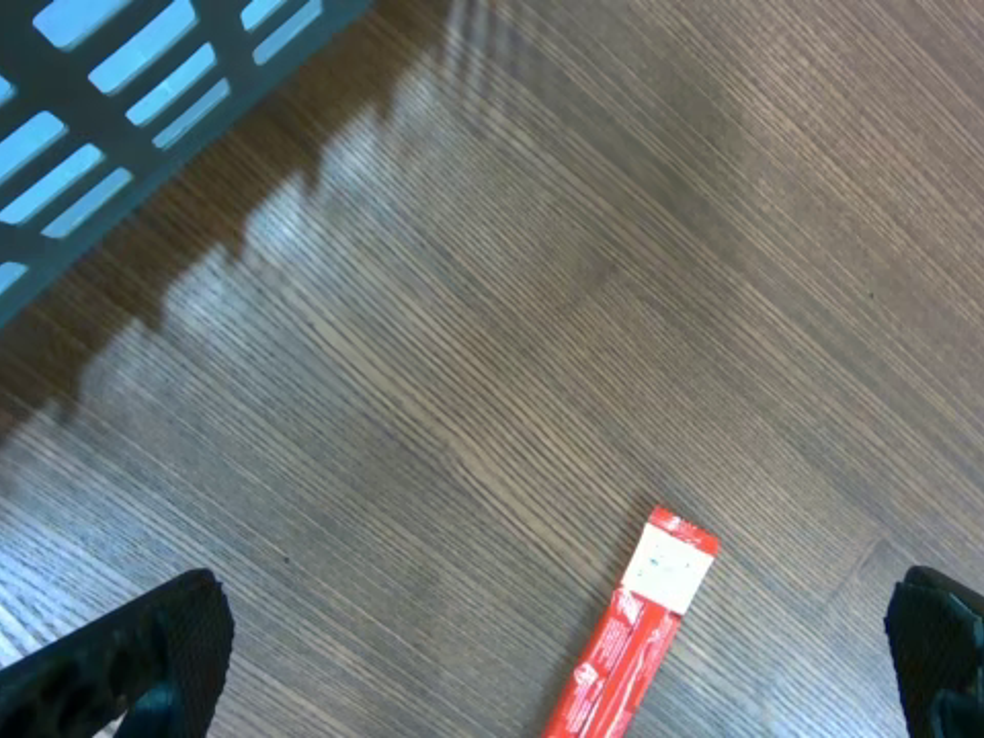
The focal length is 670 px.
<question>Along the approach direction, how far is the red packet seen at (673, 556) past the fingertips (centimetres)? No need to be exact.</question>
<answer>Approximately 13 cm.</answer>
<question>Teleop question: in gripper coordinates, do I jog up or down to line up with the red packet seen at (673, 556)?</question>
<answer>It's down in the gripper's frame.</answer>
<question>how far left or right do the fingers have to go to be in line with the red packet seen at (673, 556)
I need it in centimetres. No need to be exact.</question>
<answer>Probably 4 cm to the right.</answer>
